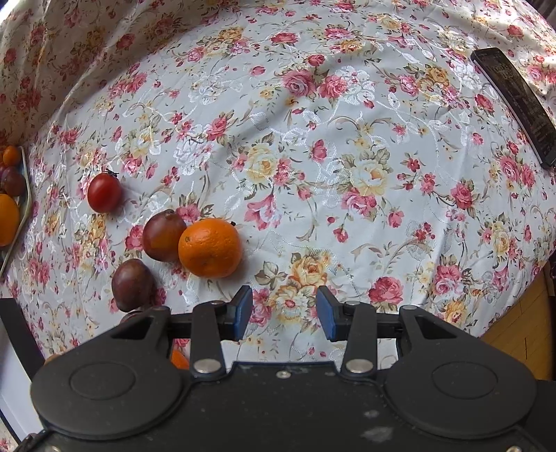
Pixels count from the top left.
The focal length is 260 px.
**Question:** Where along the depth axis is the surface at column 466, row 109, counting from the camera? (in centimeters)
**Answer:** I'd estimate 18.6 cm.

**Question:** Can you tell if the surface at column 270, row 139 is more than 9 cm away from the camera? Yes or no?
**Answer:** yes

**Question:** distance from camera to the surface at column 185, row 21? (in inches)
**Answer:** Estimated at 8.8 in.

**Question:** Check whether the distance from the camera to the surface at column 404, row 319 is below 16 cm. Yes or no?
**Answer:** yes

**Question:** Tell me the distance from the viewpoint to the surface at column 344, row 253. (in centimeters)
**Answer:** I'd say 17.8 cm.

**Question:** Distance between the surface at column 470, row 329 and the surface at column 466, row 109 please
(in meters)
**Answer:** Looks like 0.203 m.

